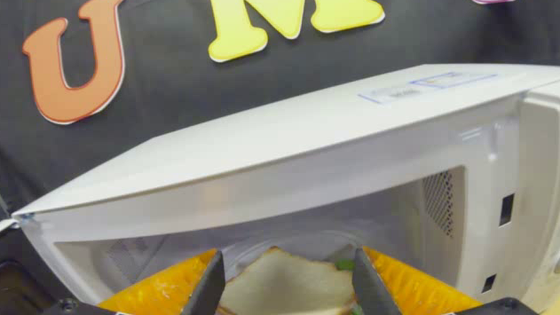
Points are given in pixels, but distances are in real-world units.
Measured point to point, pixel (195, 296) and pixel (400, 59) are fifty-four centimetres apart.
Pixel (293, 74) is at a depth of fifty-one centimetres.
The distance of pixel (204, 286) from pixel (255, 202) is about five centimetres.
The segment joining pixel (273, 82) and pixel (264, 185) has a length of forty-three centimetres.
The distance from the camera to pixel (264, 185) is eleven centimetres.
